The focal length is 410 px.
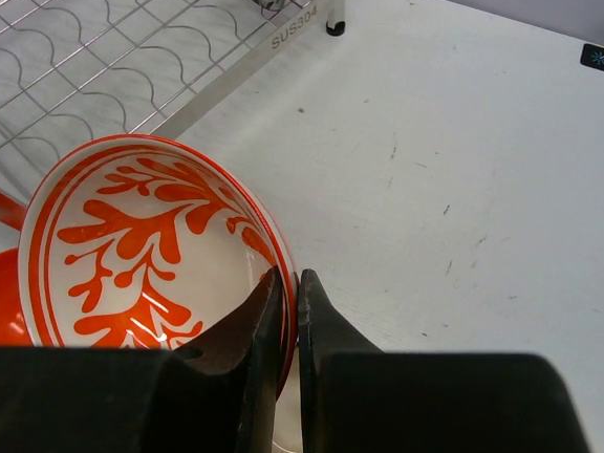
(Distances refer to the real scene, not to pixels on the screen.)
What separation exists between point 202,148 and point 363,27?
0.797ft

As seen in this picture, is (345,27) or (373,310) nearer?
(373,310)

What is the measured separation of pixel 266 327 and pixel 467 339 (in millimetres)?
321

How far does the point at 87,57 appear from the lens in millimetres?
435

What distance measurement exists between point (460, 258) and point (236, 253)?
28.4cm

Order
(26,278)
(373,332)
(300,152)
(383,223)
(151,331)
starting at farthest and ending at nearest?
1. (300,152)
2. (383,223)
3. (373,332)
4. (151,331)
5. (26,278)

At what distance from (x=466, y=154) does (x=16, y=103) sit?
465 mm

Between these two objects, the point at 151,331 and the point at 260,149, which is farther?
the point at 260,149

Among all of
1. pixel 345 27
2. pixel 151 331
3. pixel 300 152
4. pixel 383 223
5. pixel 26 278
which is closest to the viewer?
pixel 26 278

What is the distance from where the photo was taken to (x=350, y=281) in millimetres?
388

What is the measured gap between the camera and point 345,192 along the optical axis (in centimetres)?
42.1

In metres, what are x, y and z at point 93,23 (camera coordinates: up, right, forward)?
(0.221, -0.226, 0.451)

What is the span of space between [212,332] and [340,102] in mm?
409

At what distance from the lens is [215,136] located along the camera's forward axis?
0.449 m

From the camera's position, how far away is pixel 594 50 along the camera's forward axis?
1.548 ft

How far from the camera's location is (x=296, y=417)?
0.342m

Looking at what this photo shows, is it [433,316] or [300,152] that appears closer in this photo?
[433,316]

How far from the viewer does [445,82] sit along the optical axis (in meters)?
0.464

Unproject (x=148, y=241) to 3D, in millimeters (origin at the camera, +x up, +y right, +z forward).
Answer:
(-7, -67, 180)

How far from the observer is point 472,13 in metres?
0.497

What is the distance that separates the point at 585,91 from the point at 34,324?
0.549 m

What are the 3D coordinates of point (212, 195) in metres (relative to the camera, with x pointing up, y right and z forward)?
(0.012, -0.035, 0.163)

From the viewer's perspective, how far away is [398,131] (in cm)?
44.4
